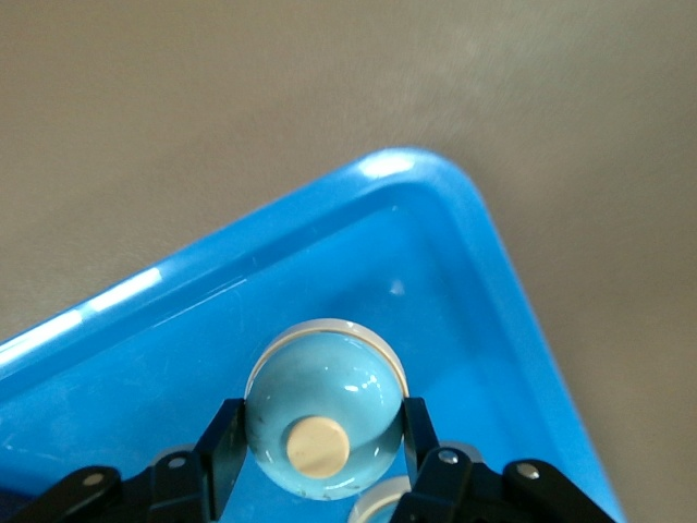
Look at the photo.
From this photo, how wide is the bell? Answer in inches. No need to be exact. roughly 2 inches
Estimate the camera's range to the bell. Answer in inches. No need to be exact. roughly 5 inches
